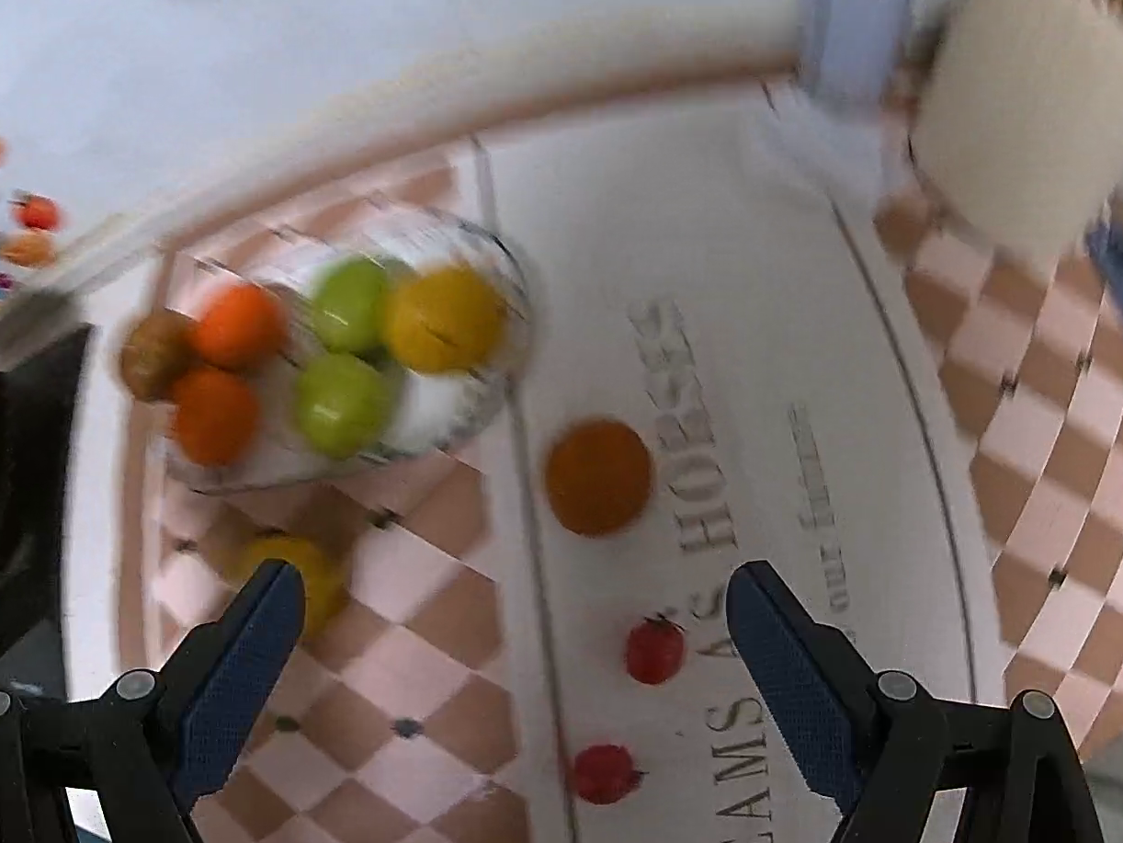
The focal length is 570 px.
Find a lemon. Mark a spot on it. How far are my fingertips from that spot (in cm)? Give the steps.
Where the fingertips would meet: pixel (518, 565), depth ≈ 12.9 cm
Lemon: pixel (443, 318), depth ≈ 27.4 cm
Forward = object depth - fingertip depth = 27.4 - 12.9 = 14.5 cm
Right of the fingertips ≈ -3.5 cm
Down from the fingertips ≈ -8.0 cm
Total distance = √(forward² + right² + down²) = √(14.5² + (-3.5)² + (-8.0)²) = 16.9 cm
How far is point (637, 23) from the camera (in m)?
0.349
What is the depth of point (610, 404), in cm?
30.4
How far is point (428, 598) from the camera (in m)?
0.292
